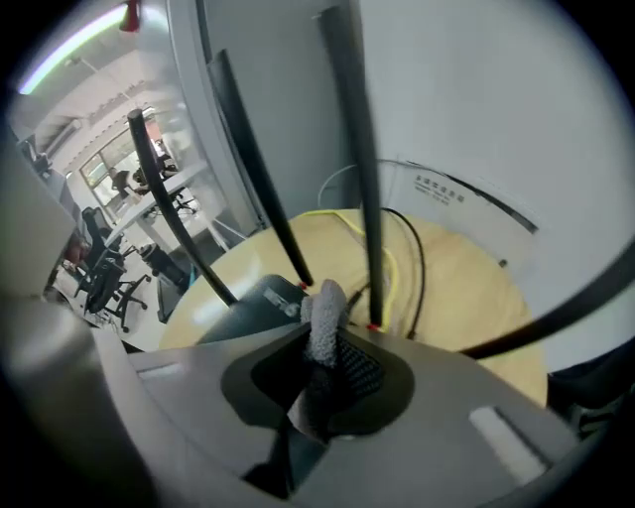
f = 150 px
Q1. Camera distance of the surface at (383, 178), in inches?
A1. 12.3 inches

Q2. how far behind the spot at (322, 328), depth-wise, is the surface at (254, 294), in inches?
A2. 1.9 inches

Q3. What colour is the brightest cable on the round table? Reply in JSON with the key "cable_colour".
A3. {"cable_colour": "yellow"}

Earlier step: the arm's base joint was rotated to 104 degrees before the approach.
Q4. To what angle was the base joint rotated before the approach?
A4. The base joint was rotated to 104 degrees.

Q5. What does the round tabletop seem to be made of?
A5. Wood or wood-look board

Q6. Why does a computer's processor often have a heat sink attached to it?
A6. A heat sink draws heat away from the processor so it doesn't overheat.

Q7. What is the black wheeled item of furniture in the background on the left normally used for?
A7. Sitting at a desk

